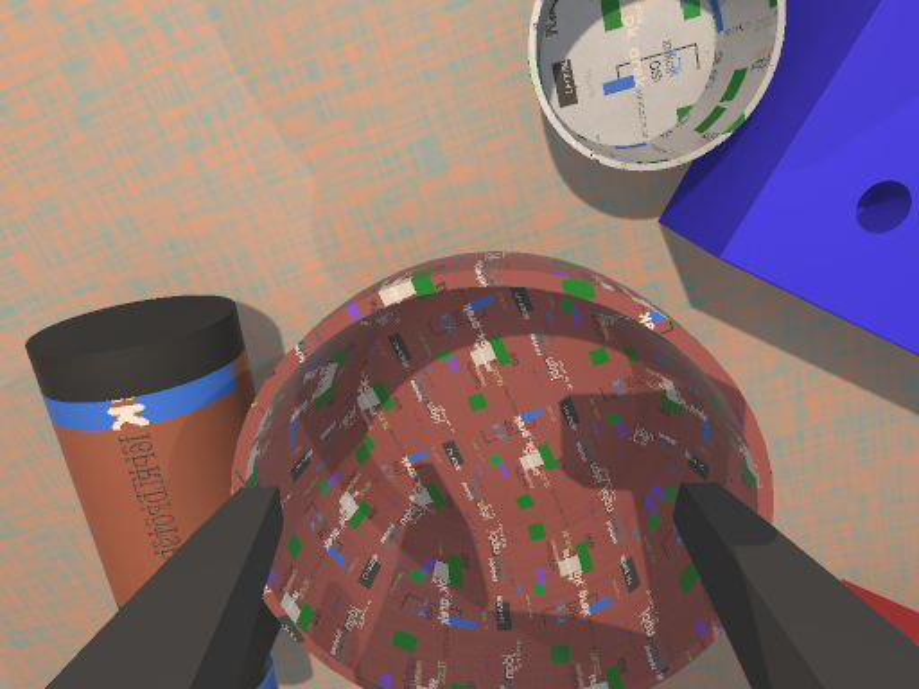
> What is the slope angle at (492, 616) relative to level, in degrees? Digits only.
79
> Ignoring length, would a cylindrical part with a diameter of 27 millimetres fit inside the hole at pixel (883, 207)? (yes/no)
no
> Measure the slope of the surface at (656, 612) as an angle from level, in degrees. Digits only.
86
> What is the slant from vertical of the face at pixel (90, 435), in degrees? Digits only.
83
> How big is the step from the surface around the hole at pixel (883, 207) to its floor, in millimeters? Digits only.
17
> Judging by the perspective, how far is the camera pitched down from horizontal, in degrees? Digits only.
69
